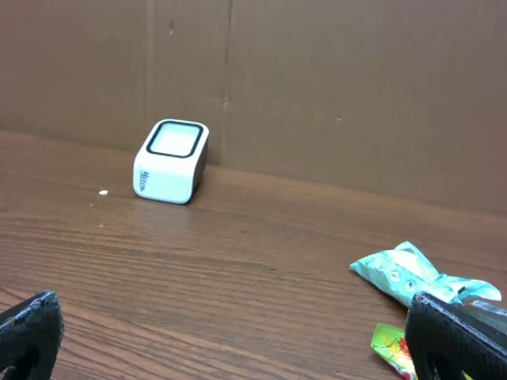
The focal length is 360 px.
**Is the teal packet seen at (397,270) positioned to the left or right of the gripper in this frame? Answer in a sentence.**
For the teal packet seen at (397,270), it's right.

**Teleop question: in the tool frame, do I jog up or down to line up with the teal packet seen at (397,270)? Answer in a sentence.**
It's down.

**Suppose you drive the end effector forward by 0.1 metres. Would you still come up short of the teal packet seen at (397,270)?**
Yes.

